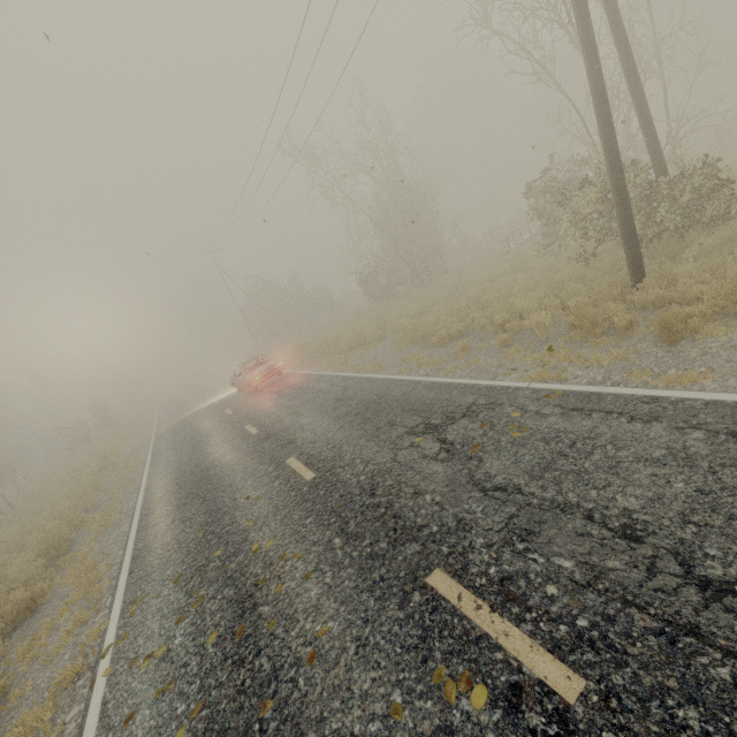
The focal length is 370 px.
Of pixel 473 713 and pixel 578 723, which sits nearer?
pixel 578 723

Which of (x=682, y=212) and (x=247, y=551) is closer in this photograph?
(x=247, y=551)

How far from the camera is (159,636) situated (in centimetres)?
484

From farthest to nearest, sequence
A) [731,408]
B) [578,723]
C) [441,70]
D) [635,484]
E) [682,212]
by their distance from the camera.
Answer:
[441,70] → [682,212] → [731,408] → [635,484] → [578,723]

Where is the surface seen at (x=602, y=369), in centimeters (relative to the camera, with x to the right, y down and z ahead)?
(385, 1, 606)

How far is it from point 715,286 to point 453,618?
6.48m

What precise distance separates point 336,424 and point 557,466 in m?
5.31

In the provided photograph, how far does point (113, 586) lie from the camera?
704cm

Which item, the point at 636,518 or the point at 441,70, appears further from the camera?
the point at 441,70

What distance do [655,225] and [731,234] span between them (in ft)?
6.49

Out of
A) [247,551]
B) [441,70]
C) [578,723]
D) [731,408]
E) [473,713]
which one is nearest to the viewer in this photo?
[578,723]

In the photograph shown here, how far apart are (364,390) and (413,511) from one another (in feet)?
18.7

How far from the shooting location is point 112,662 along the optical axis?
16.0 ft

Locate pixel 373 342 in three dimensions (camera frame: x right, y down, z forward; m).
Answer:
(0.23, -1.16, 16.50)

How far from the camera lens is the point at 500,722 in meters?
2.38

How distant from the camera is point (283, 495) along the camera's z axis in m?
6.61

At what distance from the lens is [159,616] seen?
17.1 ft

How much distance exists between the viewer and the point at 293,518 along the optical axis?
5.78 m

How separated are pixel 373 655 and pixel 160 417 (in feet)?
92.0

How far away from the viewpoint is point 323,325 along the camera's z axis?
3042 cm
